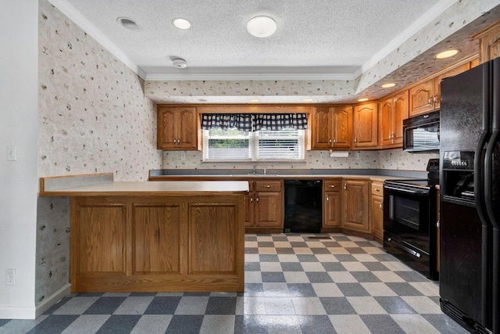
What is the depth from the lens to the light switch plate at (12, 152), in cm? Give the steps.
Opposite edges: (11, 145), (11, 161)
Physical size across the view ≈ 11.9 cm
Size in the image = 161 − 145 = 16 px
Focal length ≈ 250 px
Depth = focal length × physical size / size in the image = 250 × 11.9 / 16 = 185.9 cm
